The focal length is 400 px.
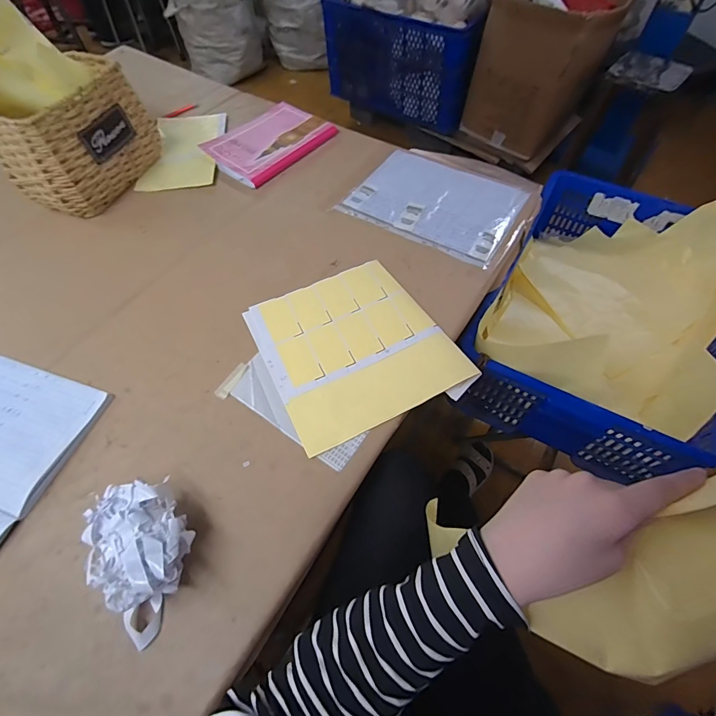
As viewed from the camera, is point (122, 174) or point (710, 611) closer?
point (710, 611)

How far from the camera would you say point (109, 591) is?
36.8 centimetres

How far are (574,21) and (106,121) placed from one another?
1593mm

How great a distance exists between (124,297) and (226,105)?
1.915 feet

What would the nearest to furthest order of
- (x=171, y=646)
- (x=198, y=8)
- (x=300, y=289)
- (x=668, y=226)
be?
(x=171, y=646), (x=300, y=289), (x=668, y=226), (x=198, y=8)

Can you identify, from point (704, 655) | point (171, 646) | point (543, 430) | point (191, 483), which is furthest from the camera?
point (543, 430)

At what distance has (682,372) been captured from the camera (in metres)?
0.755

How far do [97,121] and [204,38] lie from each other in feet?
6.755

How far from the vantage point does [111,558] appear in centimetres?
37.8

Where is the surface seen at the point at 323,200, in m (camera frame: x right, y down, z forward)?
(-0.066, -0.298, 0.756)

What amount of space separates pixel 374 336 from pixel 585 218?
72.9 centimetres

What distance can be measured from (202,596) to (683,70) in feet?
7.322

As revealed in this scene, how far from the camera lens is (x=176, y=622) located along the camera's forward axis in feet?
1.355

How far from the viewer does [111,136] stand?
2.306 feet

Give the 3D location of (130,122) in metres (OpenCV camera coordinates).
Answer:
(-0.418, -0.432, 0.732)

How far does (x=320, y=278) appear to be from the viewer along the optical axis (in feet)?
2.197

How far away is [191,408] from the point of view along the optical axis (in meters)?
0.545

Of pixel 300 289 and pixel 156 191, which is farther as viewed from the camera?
pixel 156 191

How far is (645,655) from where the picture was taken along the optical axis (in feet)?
0.944

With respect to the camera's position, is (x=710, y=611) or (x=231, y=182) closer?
(x=710, y=611)

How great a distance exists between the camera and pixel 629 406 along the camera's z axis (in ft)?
2.581

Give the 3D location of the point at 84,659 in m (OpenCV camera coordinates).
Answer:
(-0.273, 0.301, 0.399)

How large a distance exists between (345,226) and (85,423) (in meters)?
0.509
